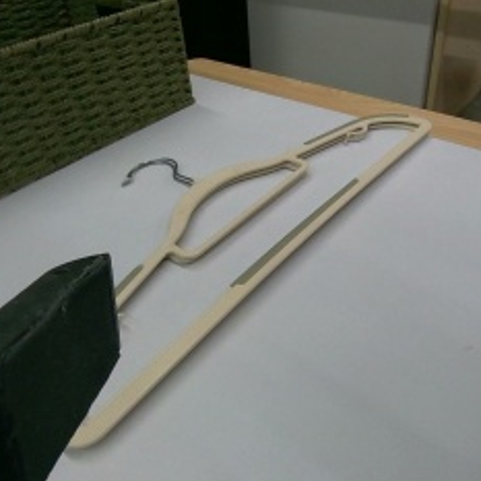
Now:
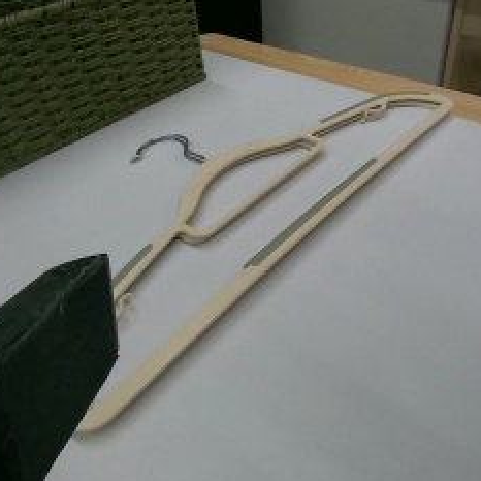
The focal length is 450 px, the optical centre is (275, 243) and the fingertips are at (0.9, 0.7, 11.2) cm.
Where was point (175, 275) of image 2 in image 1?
[165, 294]
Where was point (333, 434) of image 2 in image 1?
[322, 442]
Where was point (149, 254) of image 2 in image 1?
[140, 275]
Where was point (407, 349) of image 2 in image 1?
[392, 361]
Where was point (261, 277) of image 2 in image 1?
[247, 295]
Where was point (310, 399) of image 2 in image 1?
[299, 409]
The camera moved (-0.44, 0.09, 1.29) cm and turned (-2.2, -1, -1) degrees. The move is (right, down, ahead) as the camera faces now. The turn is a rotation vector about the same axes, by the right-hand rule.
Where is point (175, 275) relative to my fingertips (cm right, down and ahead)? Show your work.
Same point in image 1: (165, 294)
Lens distortion: small
Without the rotation = (165, 294) rotated by (2.2, 1, 1) degrees = (173, 275)
Parallax in x = 173 - 175 = -2 px, too small to triangulate
Depth by eye ≈ 30.2 cm
Right of the camera = (x - centre x) * depth / focal length = (175 - 275) * 30.2 / 450 = -6.7 cm
Down from the camera = (y - centre y) * depth / focal length = (275 - 243) * 30.2 / 450 = 2.1 cm
Offset = (right, down, depth) - fingertips = (-6.7, 2.1, 30.2) - (0.9, 0.7, 11.2) = (-7.6, 1.4, 19.0) cm
Between the fingers? no
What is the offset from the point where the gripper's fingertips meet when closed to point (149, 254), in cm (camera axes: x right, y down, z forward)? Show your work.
Same point in image 1: (140, 275)
Lens distortion: small
Without the rotation = (140, 275) rotated by (2.2, 1, 1) degrees = (148, 255)
Parallax in x = 148 - 149 = -1 px, too small to triangulate
Depth by eye ≈ 31.2 cm
Right of the camera = (x - centre x) * depth / focal length = (149 - 275) * 31.2 / 450 = -8.7 cm
Down from the camera = (y - centre y) * depth / focal length = (254 - 243) * 31.2 / 450 = 0.8 cm
Offset = (right, down, depth) - fingertips = (-8.7, 0.8, 31.2) - (0.9, 0.7, 11.2) = (-9.6, 0.1, 20.0) cm
Between the fingers? no
